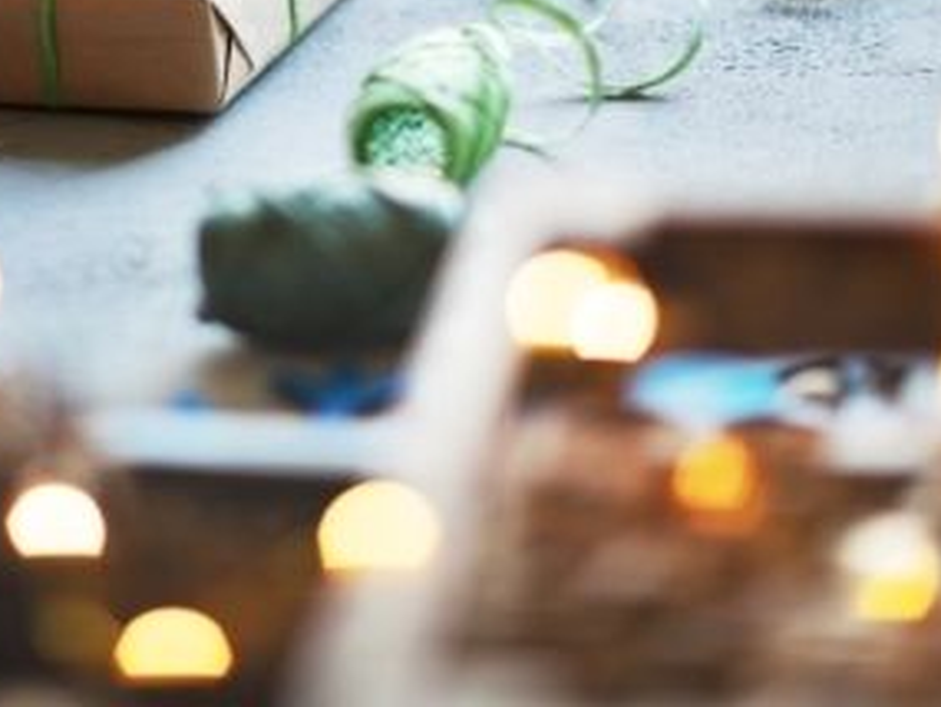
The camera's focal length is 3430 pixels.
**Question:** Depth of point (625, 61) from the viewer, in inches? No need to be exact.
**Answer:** Around 49in

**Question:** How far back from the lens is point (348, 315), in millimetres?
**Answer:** Around 1039mm

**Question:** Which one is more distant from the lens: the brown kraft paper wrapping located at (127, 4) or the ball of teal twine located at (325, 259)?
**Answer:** The brown kraft paper wrapping

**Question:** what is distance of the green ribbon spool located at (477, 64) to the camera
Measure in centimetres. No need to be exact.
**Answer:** Around 115cm

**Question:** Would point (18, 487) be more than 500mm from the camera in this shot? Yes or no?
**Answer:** Yes

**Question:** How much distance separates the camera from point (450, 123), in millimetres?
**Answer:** Around 1122mm

